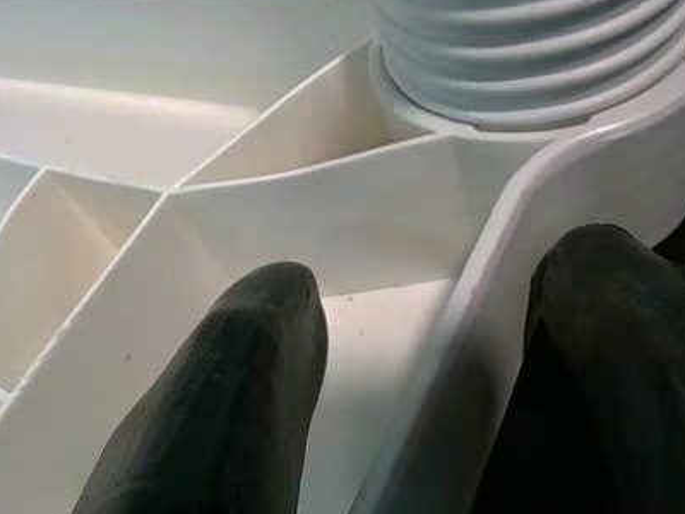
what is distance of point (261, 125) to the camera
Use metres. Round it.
It's 0.15 metres away.
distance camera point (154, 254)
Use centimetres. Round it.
Its depth is about 13 centimetres.
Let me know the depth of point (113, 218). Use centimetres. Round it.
It's roughly 15 centimetres from the lens.
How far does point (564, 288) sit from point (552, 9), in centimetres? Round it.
My estimate is 4 centimetres.
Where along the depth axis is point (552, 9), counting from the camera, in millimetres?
Approximately 89 millimetres.
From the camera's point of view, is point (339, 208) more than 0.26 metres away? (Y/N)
N.
